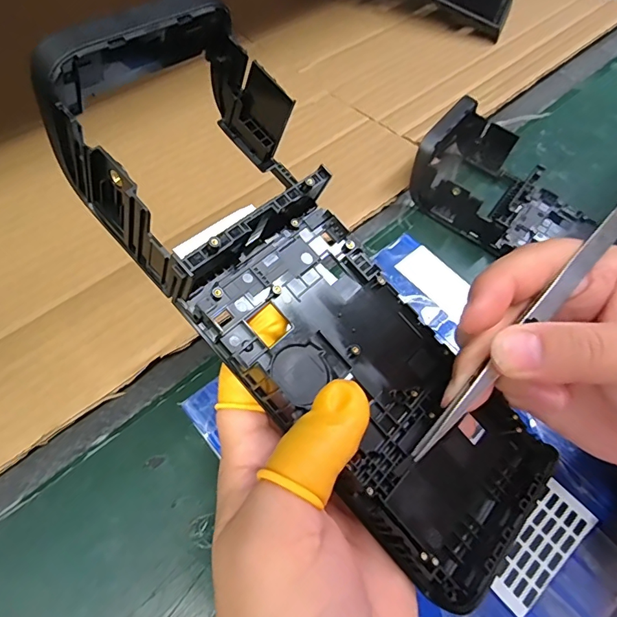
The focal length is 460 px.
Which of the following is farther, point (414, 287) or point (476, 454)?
point (414, 287)

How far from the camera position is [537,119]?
1.393 feet

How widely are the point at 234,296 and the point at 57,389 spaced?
13.3 centimetres

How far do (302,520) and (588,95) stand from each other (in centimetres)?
48.8

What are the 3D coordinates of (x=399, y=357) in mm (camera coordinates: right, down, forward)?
(35, 19, 183)

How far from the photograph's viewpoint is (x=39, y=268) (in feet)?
0.88

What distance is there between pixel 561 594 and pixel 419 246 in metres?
0.20

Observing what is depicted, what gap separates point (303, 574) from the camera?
0.373ft

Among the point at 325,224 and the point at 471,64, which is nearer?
the point at 325,224

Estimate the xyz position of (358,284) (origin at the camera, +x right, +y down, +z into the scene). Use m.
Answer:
(0.020, -0.010, 0.189)

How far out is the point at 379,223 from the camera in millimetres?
330

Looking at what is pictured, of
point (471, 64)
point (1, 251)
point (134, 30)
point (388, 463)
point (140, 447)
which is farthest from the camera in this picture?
point (471, 64)

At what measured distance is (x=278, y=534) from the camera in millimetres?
115

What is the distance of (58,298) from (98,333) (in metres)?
0.04

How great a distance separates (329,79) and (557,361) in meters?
0.34

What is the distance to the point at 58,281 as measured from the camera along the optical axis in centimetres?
26.6

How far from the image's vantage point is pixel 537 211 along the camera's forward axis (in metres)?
0.35

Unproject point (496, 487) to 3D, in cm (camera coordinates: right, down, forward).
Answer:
(7.0, 6.7, 18.1)

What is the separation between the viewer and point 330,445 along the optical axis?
0.432 feet

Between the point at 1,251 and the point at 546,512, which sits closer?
the point at 546,512

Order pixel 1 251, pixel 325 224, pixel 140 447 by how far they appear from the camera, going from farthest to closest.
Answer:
pixel 1 251
pixel 140 447
pixel 325 224

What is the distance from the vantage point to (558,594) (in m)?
0.22

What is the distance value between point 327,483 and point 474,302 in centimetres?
7.9
